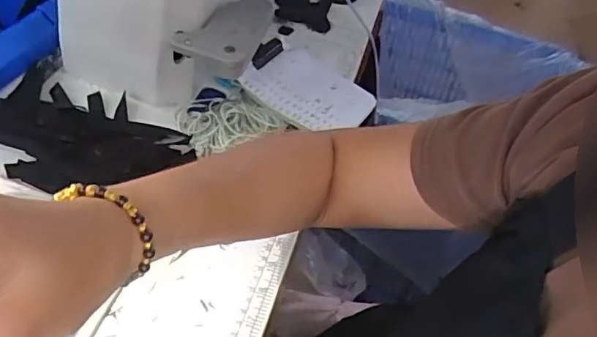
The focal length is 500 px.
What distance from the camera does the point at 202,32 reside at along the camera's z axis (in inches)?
18.17

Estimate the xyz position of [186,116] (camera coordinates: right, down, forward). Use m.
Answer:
(-0.115, -0.054, 0.516)

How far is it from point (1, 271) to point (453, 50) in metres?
1.05

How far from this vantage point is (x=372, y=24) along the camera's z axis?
0.69m

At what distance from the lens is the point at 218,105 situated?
0.52 meters

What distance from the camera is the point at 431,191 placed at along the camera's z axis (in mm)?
307

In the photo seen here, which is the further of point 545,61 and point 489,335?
point 545,61

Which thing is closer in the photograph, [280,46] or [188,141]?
[188,141]

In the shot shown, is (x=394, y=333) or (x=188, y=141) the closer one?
(x=394, y=333)

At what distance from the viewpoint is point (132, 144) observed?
1.468 feet

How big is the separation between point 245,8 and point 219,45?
66mm

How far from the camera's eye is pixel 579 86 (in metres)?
0.26

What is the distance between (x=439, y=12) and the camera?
104.7cm

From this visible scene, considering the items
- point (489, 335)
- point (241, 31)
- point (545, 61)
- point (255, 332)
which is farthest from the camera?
point (545, 61)

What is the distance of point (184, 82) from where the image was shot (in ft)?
1.71

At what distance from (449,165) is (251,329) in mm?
194

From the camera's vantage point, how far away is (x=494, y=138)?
290 mm

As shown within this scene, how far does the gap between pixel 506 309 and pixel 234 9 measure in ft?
1.22

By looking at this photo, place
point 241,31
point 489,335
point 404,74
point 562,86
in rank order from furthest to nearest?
point 404,74, point 241,31, point 562,86, point 489,335

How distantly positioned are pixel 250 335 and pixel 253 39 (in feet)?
0.86

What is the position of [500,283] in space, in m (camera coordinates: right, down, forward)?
(0.099, 0.056, 0.246)

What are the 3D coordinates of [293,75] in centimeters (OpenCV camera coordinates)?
(-0.5, -10.5, 57.1)

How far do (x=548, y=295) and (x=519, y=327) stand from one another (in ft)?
0.06
